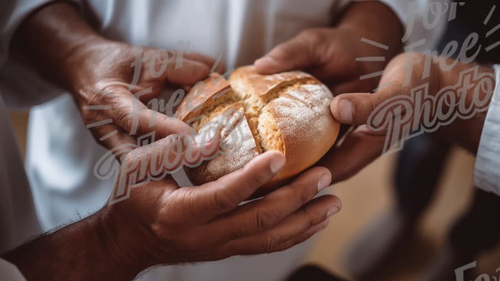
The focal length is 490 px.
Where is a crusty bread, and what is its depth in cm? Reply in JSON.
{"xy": [260, 121], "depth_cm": 35.1}
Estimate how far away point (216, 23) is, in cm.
42.8
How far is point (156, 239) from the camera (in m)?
0.324
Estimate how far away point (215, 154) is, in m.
0.334
